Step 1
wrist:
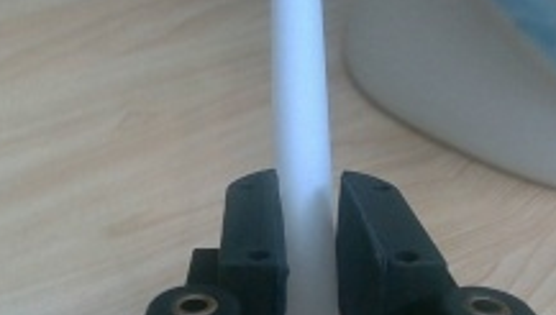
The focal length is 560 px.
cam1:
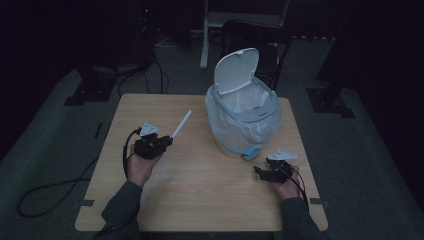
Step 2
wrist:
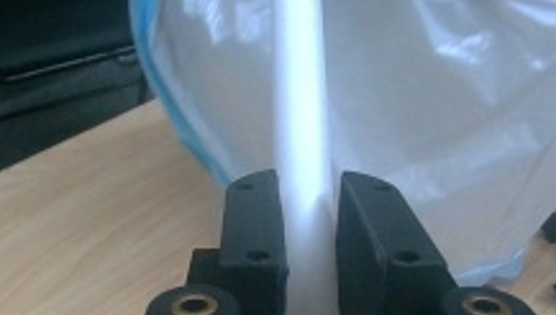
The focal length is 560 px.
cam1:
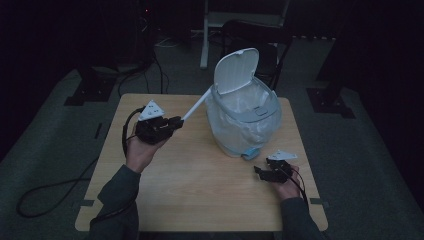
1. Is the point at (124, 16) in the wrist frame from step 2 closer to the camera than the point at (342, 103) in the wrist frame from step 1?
no
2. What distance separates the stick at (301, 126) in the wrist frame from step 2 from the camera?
11.0 cm
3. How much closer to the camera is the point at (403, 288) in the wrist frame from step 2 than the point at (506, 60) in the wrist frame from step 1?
17.3 cm
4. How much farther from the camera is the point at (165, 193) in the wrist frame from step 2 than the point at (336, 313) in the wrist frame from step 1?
35.4 cm
